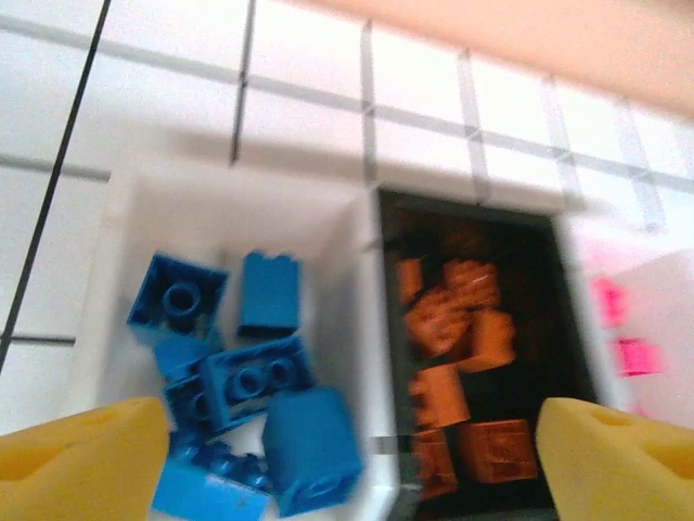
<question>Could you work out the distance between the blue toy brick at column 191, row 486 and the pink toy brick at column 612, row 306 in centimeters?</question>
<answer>30.9 centimetres.</answer>
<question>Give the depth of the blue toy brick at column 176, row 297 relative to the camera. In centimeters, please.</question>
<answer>17.6 centimetres.</answer>
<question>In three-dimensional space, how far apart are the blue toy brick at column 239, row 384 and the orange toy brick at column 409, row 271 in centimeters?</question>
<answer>12.2 centimetres.</answer>
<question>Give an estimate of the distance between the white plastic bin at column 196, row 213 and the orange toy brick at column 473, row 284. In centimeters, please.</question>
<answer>17.7 centimetres.</answer>
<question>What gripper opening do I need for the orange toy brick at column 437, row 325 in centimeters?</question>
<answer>3.6 centimetres.</answer>
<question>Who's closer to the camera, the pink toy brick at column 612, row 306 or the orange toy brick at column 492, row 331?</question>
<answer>The orange toy brick.</answer>
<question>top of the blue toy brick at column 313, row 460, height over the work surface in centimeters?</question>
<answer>7.2 centimetres.</answer>
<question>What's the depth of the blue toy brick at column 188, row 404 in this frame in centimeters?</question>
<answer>19.5 centimetres.</answer>
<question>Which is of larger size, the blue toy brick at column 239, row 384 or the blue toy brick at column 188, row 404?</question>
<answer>The blue toy brick at column 239, row 384.</answer>
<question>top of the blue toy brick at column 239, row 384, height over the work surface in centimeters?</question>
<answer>5.4 centimetres.</answer>
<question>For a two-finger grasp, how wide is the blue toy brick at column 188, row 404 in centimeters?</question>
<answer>1.7 centimetres.</answer>
